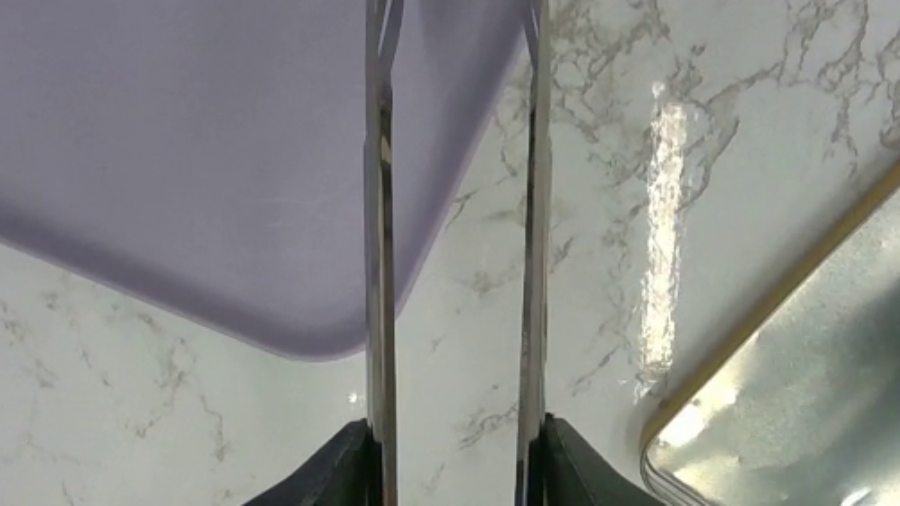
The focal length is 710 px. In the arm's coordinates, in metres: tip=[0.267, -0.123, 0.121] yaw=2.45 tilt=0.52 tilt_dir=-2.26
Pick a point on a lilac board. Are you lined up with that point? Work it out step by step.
Lilac board: at (122, 95)
Where the gripper would land: (457, 293)
Error right in the picture ≈ -0.106 m
Error up in the picture ≈ 0.067 m
Picture right, in the arm's axes = (cos(yaw), sin(yaw)) = (cos(2.45), sin(2.45)) = (-0.770, 0.638)
Picture up, in the arm's axes = (-sin(yaw), cos(yaw)) = (-0.638, -0.770)
Move = error right · picture right + error up · picture up = -0.106 · (-0.770, 0.638) + 0.067 · (-0.638, -0.770) = (0.039, -0.119) m
Goal = tip + move = (0.267, -0.123) + (0.039, -0.119) = (0.306, -0.242) m
Distance to move = √(0.039² + (-0.119)²) = 0.125 m
Lined up (within 0.02 m)? 0.125 ≥ 0.02, so no
